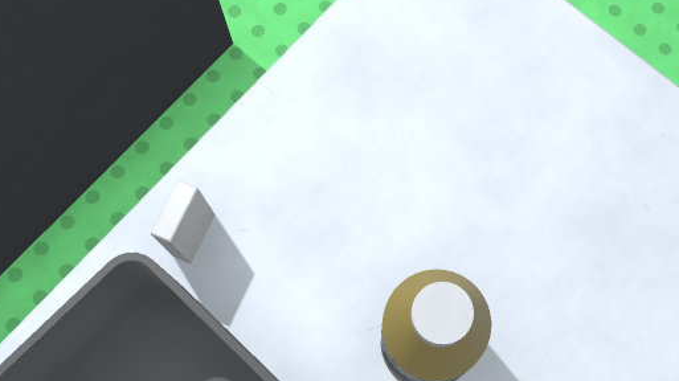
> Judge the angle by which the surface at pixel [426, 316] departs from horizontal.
0°.
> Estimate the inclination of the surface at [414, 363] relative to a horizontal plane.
61°.
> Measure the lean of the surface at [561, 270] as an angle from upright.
90°.
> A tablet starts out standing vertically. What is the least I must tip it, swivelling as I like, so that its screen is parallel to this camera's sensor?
75°.
